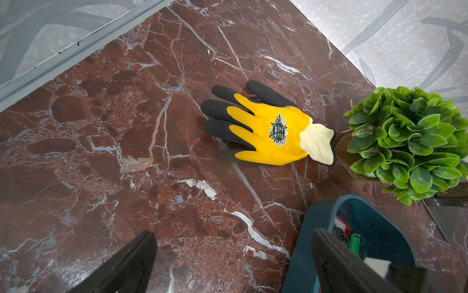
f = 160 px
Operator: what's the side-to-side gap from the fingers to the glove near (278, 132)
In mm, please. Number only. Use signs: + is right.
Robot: 73
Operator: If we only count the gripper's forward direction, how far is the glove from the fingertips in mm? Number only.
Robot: 179
